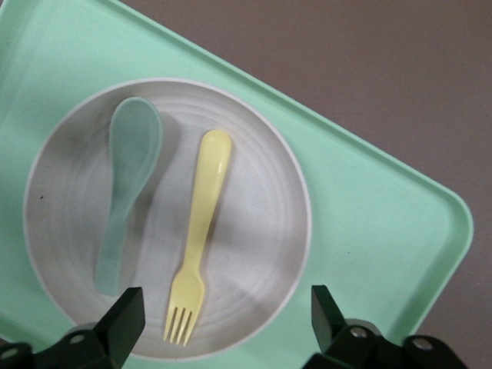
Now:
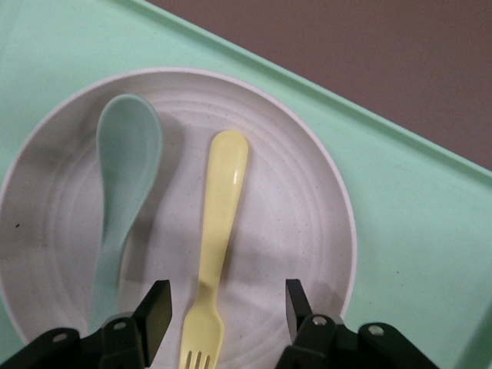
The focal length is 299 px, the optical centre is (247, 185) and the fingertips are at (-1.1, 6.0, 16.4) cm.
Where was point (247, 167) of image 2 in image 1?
[230, 160]
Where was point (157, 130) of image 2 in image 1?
[158, 127]
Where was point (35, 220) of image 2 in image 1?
[56, 194]
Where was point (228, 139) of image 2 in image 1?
[216, 137]
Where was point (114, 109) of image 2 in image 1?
[124, 108]
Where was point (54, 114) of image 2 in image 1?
[76, 110]
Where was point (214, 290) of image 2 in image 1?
[198, 259]
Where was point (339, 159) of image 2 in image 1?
[305, 158]
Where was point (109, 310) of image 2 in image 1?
[113, 270]
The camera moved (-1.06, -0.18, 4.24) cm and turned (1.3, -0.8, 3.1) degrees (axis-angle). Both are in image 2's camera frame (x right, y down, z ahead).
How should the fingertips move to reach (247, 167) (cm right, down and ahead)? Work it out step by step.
Match in image 1: (230, 160)
Lens distortion: small
Corrected for the turn = (230, 160) rotated by (-1.3, 0.8, -3.1) degrees = (233, 168)
Shift in x = 233 - 247 = -14 px
Pixels from centre = 233 - 247 = -14 px
Depth = (focal length * move right - pixels from centre * move ahead) / shift = (299 * (-1.06) - (-14) * 4.24) / (-14) = (-316.94 - (-59.36)) / (-14) = -257.58 / (-14) = 18.4 cm
Right of the camera = (x - centre x) * depth / focal length = (247 - 247) * 18.4 / 299 = 0.0 cm
Down from the camera = (y - centre y) * depth / focal length = (167 - 185) * 18.4 / 299 = -1.1 cm
Offset = (right, down, depth) - fingertips = (0.0, -1.1, 18.4) - (-1.1, 6.0, 16.4) = (1.1, -7.1, 2.0) cm
Between the fingers? no
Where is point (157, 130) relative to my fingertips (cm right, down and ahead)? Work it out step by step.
Match in image 1: (158, 127)
Lens distortion: small
Corrected for the turn = (158, 127) rotated by (-1.3, 0.8, -3.1) degrees = (160, 139)
Shift in y = 139 - 130 = 9 px, too small to triangulate
Estimated depth ≈ 16.3 cm
Right of the camera = (x - centre x) * depth / focal length = (157 - 247) * 16.3 / 299 = -4.9 cm
Down from the camera = (y - centre y) * depth / focal length = (130 - 185) * 16.3 / 299 = -3.0 cm
Offset = (right, down, depth) - fingertips = (-4.9, -3.0, 16.3) - (-1.1, 6.0, 16.4) = (-3.8, -9.0, -0.1) cm
Between the fingers? no
